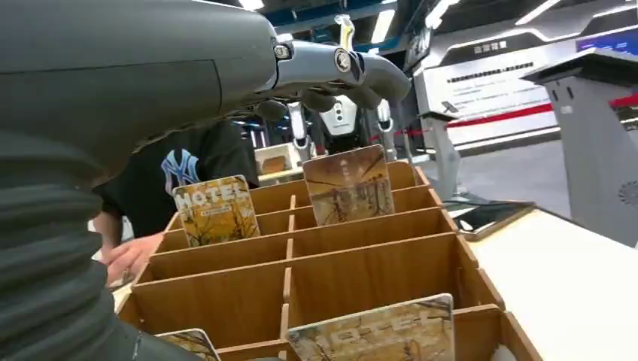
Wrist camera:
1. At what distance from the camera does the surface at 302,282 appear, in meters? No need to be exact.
Around 0.16 m.
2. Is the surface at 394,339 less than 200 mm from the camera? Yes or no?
yes
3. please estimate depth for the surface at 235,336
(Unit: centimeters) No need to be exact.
16 cm.
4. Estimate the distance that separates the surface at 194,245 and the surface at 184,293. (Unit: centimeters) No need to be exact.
About 4 cm, straight-line.
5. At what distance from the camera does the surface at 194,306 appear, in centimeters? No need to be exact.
16 cm or so.
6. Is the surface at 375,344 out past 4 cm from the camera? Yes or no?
yes
